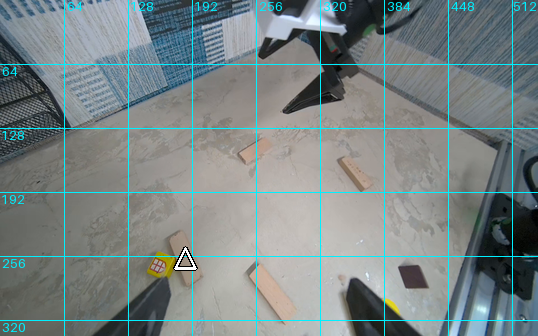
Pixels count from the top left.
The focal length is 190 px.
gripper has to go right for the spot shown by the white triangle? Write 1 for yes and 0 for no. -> 0
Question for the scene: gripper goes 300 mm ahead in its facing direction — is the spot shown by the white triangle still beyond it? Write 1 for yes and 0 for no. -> 0
